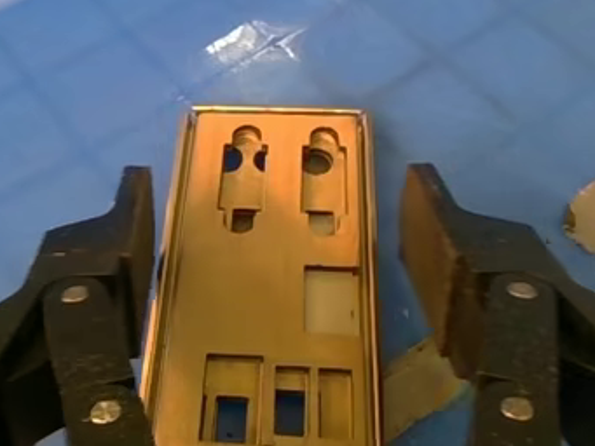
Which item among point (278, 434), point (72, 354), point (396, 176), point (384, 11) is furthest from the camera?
point (384, 11)

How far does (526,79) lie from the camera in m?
0.202

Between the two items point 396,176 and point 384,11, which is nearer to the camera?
point 396,176

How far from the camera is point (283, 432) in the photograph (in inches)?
5.89

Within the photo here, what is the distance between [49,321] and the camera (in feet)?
0.358

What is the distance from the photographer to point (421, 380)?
0.526 ft

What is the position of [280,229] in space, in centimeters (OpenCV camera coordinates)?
(-0.4, 0.1, 17.0)

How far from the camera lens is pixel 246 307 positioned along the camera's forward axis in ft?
0.525

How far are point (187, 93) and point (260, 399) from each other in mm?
85

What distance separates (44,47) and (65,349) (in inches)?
4.94

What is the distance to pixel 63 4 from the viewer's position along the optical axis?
0.212 metres

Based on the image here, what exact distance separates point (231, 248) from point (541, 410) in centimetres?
8.6

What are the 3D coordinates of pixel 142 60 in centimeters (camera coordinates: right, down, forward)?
(-4.2, -4.4, 20.1)

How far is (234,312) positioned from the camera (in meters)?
0.159

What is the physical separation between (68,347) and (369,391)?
69 mm

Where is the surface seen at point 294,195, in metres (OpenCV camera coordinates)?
(-0.001, -0.006, 0.176)

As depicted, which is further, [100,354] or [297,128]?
[297,128]

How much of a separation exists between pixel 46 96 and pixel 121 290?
8.8cm

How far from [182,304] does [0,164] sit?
6.2 centimetres

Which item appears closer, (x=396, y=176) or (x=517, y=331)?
(x=517, y=331)

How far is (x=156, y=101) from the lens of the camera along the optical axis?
0.193 m

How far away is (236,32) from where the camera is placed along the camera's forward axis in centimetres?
20.8

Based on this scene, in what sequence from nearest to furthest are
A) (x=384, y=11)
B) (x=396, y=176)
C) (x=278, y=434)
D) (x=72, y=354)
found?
1. (x=72, y=354)
2. (x=278, y=434)
3. (x=396, y=176)
4. (x=384, y=11)
